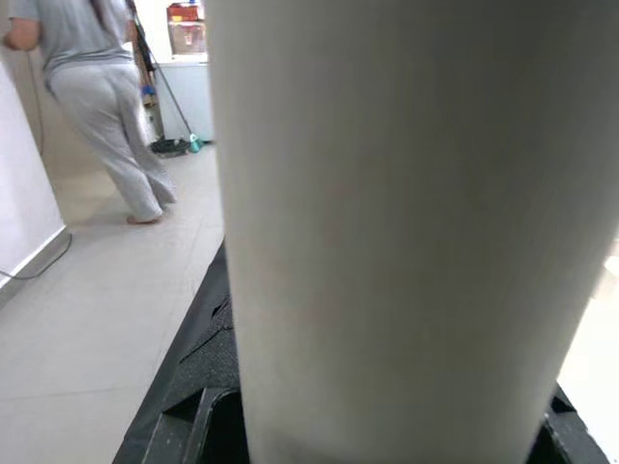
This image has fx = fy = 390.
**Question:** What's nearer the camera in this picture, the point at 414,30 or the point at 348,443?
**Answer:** the point at 414,30

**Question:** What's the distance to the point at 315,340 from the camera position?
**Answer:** 5.3 cm

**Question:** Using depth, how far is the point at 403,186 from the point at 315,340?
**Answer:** 2.4 cm

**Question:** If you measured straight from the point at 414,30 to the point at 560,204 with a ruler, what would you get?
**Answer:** 2.6 cm

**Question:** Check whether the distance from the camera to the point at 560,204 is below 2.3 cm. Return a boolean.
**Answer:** false

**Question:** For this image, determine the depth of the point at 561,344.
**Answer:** 5.5 cm

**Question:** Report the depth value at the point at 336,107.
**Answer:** 4.2 cm

